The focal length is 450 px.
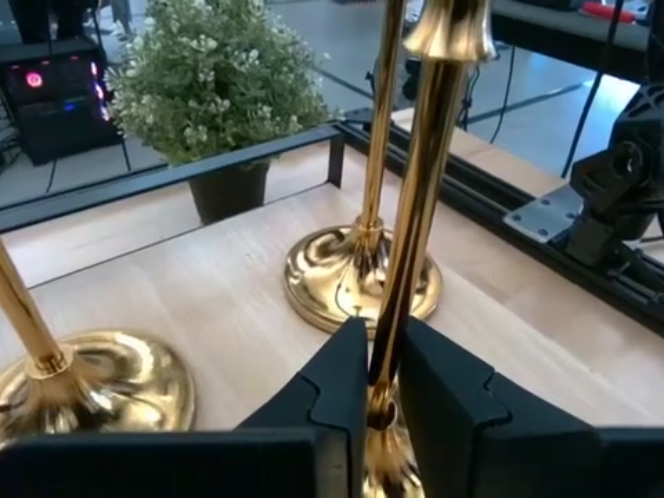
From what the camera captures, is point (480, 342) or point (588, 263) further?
point (588, 263)

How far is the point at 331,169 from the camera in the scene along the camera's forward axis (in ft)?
0.832

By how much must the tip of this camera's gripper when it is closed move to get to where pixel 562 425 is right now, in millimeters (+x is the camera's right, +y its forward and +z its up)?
(19, -53, -2)

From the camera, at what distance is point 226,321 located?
0.569ft

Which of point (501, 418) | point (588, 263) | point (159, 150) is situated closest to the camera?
point (501, 418)

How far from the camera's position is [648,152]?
0.339 metres

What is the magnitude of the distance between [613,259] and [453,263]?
0.146 meters

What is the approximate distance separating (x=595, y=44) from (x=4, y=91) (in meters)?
2.502

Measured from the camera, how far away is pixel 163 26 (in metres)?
0.331

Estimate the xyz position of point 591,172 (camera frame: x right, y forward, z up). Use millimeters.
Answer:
(228, 390, 67)

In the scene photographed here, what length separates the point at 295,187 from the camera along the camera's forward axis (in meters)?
0.531

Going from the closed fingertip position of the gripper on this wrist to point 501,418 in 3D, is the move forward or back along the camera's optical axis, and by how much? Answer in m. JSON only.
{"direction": "back", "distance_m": 0.050}

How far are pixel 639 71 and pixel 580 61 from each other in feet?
0.306

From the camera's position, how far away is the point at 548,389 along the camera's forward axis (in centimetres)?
15.6

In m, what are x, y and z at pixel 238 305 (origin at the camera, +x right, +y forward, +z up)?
(-0.038, 0.181, -0.023)

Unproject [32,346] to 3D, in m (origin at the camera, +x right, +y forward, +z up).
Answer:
(-0.076, 0.113, -0.025)

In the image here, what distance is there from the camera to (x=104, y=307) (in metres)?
0.177

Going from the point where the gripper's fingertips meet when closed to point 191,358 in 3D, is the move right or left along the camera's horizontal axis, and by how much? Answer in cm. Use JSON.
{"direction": "left", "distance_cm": 6.1}

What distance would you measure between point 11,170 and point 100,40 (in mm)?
813

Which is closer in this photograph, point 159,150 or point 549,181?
point 159,150

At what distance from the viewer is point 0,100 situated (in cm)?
227.0

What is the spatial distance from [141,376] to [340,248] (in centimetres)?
9.1

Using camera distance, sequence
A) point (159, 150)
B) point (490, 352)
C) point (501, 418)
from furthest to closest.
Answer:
1. point (159, 150)
2. point (490, 352)
3. point (501, 418)

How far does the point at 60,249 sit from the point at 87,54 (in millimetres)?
2295

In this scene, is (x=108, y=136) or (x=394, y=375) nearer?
(x=394, y=375)

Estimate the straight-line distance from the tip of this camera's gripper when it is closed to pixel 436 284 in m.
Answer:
0.084

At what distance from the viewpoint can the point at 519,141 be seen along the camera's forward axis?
268.2cm
